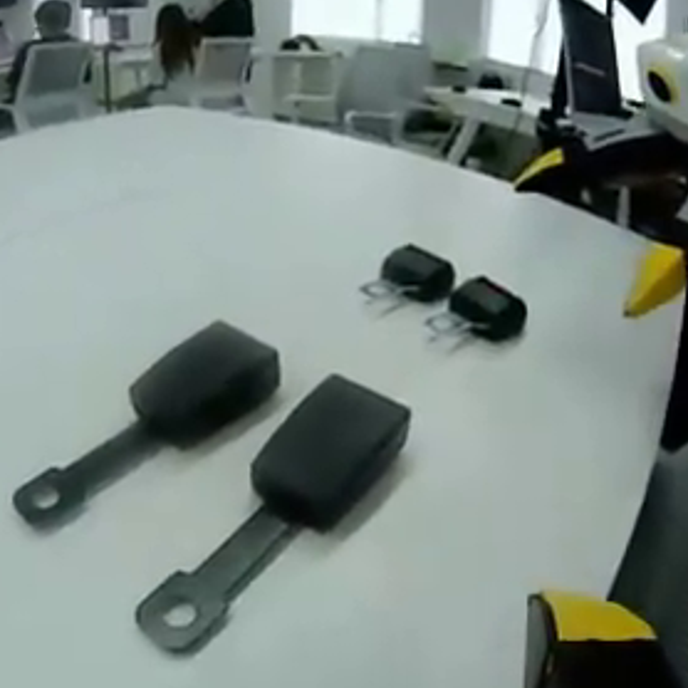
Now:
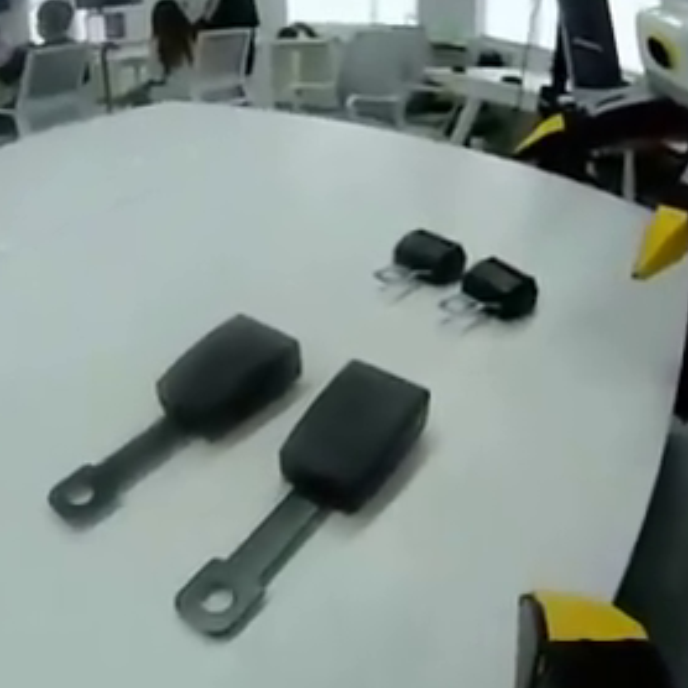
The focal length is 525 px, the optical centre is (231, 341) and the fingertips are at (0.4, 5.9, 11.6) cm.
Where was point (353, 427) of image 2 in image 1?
[329, 443]
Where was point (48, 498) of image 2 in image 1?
[12, 500]
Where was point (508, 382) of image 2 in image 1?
[492, 405]
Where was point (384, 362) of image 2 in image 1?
[365, 378]
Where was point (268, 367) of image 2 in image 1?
[245, 377]
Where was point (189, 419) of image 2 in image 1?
[161, 426]
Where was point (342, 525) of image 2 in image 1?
[313, 543]
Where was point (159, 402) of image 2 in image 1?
[132, 407]
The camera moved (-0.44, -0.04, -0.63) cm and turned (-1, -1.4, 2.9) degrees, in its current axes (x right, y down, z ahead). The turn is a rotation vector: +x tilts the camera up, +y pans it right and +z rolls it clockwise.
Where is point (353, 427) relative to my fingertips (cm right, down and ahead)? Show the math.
Same point in image 1: (329, 443)
Lens distortion: small
Without the rotation = (329, 443) rotated by (1, 1.4, -2.9) degrees = (347, 429)
Parallax in x = 347 − 353 = -6 px, too small to triangulate
Depth by eye ≈ 23.9 cm
Right of the camera ≈ 5.7 cm
Down from the camera ≈ 4.0 cm
Offset = (right, down, depth) − fingertips = (5.7, 4.0, 23.9) − (0.4, 5.9, 11.6) = (5.3, -1.9, 12.3) cm
Between the fingers? no
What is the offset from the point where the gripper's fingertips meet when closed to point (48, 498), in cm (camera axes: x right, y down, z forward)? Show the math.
Same point in image 1: (12, 500)
Lens distortion: too large to triangulate
Depth by eye ≈ 23.8 cm
Right of the camera ≈ -9.0 cm
Down from the camera ≈ 7.7 cm
Offset = (right, down, depth) − fingertips = (-9.0, 7.7, 23.8) − (0.4, 5.9, 11.6) = (-9.4, 1.8, 12.2) cm
Between the fingers? no
